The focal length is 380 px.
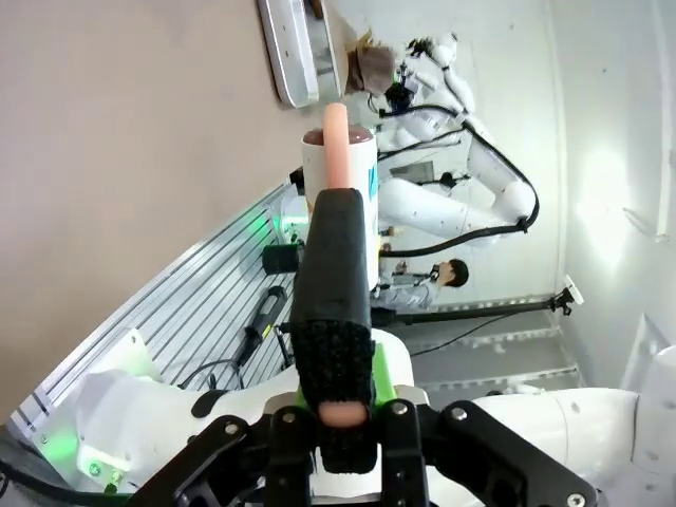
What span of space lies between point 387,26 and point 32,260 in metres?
4.175

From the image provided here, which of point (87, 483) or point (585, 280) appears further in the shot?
point (585, 280)

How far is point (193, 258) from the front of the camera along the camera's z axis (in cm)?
67.3

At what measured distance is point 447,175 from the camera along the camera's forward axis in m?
2.590

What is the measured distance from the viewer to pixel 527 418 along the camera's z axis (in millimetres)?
304

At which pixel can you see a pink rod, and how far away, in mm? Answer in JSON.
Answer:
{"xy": [336, 150], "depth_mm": 165}

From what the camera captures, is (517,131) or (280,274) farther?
(517,131)

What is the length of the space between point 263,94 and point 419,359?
11.480 feet

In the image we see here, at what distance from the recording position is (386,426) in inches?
4.05

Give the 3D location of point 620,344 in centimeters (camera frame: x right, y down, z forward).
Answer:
(227.5, 59.2, 255.2)

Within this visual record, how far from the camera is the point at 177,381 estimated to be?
0.587 m

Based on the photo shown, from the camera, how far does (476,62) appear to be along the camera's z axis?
11.083ft

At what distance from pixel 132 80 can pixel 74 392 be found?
1.203ft

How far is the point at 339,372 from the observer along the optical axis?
9.7 cm

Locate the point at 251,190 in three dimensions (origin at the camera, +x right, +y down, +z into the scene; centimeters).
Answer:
(-16.1, -14.2, 63.1)

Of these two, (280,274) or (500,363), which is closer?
(280,274)

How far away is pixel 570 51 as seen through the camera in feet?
9.021

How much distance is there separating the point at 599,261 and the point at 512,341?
128.8cm
